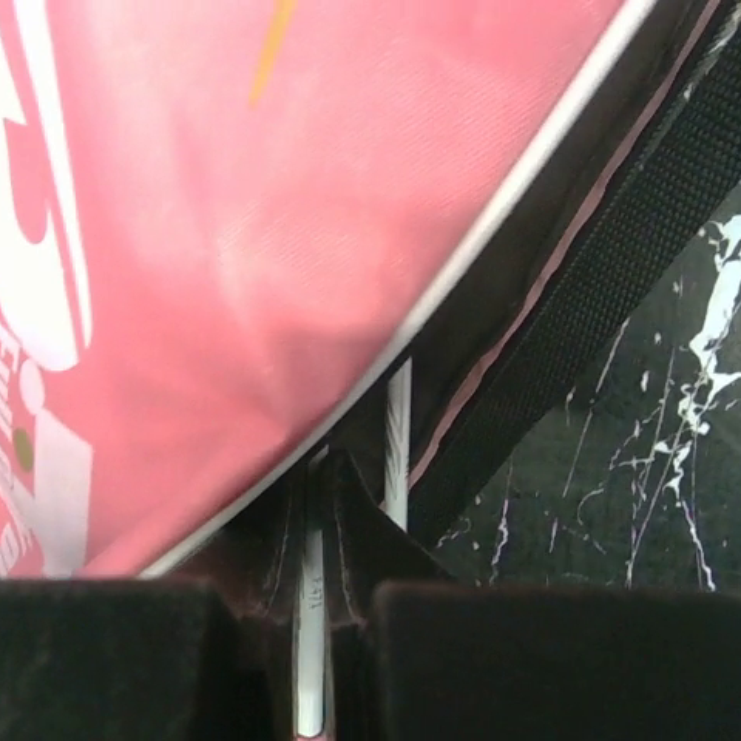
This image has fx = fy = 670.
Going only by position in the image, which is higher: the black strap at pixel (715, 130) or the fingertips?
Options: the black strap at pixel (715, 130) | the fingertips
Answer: the black strap at pixel (715, 130)
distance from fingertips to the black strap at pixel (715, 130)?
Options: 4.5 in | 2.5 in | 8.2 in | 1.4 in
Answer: 4.5 in
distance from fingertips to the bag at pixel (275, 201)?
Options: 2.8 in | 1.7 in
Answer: 2.8 in
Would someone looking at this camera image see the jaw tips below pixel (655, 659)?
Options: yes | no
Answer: no
